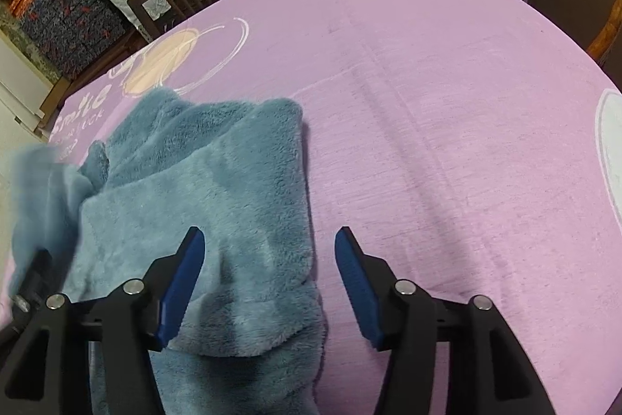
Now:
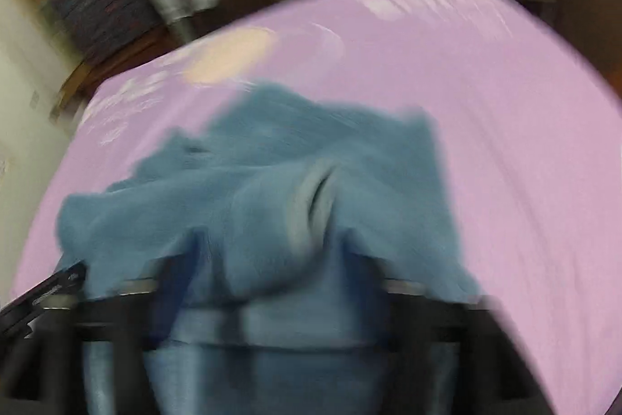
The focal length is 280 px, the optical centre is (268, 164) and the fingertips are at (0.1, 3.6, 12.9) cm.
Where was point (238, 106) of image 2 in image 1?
[132, 117]
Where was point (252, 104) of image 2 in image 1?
[141, 114]
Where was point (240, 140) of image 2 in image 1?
[128, 148]
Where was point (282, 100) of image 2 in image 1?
[163, 104]
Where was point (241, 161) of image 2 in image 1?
[126, 168]
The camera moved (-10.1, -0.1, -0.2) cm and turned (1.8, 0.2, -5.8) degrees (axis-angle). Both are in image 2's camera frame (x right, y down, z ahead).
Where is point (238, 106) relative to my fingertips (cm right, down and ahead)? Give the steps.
Match in image 1: (132, 117)
Lens distortion: too large to triangulate
Estimated depth ≈ 24.3 cm
Right of the camera = (x - centre x) · depth / focal length = (238 - 268) · 24.3 / 280 = -2.6 cm
Down from the camera = (y - centre y) · depth / focal length = (106 - 164) · 24.3 / 280 = -5.0 cm
Offset = (right, down, depth) - fingertips = (-2.6, -5.0, 24.3) - (0.1, 3.6, 12.9) = (-2.7, -8.6, 11.4) cm
If I closed now, would that point be between the fingertips? no
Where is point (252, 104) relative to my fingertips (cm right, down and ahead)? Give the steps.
Match in image 1: (141, 114)
Lens distortion: too large to triangulate
Estimated depth ≈ 23.9 cm
Right of the camera = (x - centre x) · depth / focal length = (252 - 268) · 23.9 / 280 = -1.4 cm
Down from the camera = (y - centre y) · depth / focal length = (104 - 164) · 23.9 / 280 = -5.1 cm
Offset = (right, down, depth) - fingertips = (-1.4, -5.1, 23.9) - (0.1, 3.6, 12.9) = (-1.5, -8.7, 11.0) cm
If I closed now, would that point be between the fingertips? no
